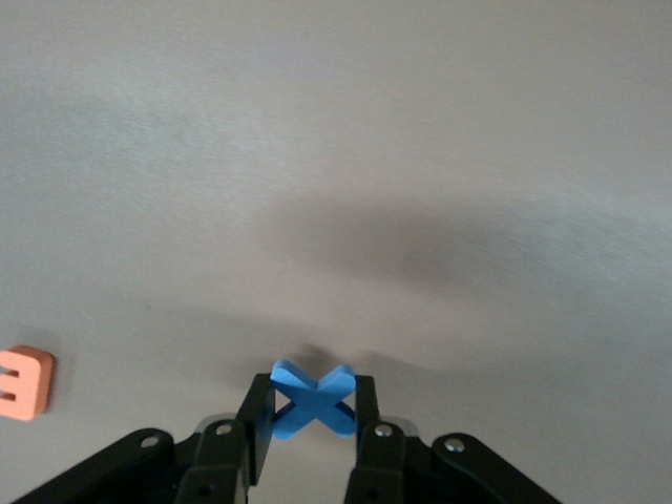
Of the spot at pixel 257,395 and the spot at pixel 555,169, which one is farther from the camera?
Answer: The spot at pixel 555,169.
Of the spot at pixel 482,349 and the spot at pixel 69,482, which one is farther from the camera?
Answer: The spot at pixel 482,349.
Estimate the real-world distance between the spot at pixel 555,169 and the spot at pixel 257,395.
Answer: Approximately 14.8 centimeters.
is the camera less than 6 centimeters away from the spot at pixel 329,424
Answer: No.
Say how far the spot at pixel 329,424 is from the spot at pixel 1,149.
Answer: Approximately 18.0 centimeters.
